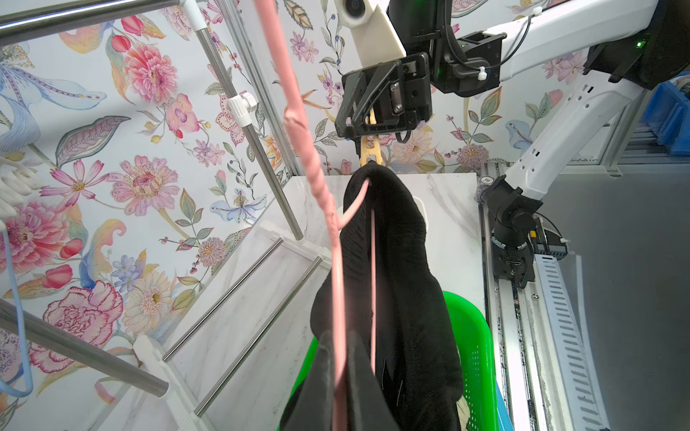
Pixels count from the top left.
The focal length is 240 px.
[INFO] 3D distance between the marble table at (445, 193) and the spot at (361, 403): 0.743 m
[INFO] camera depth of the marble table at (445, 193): 0.732 m
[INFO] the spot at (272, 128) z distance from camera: 0.968 m
